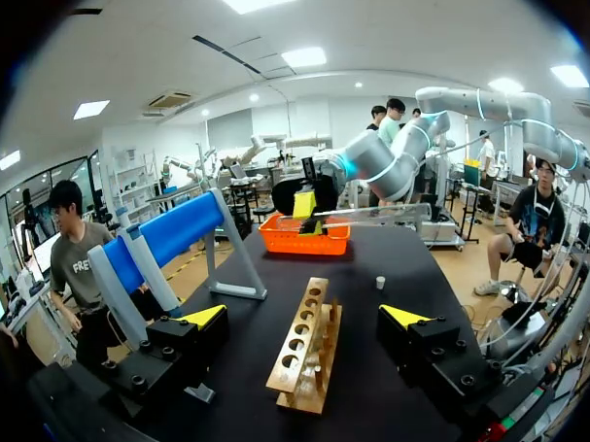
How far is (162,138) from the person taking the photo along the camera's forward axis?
4.250 metres

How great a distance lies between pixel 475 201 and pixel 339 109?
156.11 inches

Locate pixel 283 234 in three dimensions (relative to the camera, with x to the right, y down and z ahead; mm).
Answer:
(-37, 43, 652)

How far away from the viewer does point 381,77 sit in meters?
3.000

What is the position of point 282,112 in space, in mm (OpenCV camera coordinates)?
(-357, -2958, 5043)

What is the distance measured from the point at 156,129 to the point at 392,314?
5824 mm

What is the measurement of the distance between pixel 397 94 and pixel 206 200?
5.540 metres

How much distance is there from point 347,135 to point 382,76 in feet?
6.636

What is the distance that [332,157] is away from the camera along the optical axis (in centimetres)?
45.5

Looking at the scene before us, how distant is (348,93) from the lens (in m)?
4.318

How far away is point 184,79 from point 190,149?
3.228 m

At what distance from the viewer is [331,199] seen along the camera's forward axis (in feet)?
1.131

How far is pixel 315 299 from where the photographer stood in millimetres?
338

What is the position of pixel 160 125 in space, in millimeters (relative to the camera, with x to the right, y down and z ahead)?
(-3467, -2517, 4099)

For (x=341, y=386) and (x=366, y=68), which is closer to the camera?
(x=341, y=386)

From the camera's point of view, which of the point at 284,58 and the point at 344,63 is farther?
the point at 344,63

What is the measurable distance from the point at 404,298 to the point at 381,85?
471.4 centimetres

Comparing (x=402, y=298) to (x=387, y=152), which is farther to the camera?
(x=387, y=152)

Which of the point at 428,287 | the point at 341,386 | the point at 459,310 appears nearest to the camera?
the point at 341,386

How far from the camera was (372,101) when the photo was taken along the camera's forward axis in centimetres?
437.1

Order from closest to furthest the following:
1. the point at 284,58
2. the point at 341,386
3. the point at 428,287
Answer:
the point at 341,386, the point at 428,287, the point at 284,58

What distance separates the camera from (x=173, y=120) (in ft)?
14.318

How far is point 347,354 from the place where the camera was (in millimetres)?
302
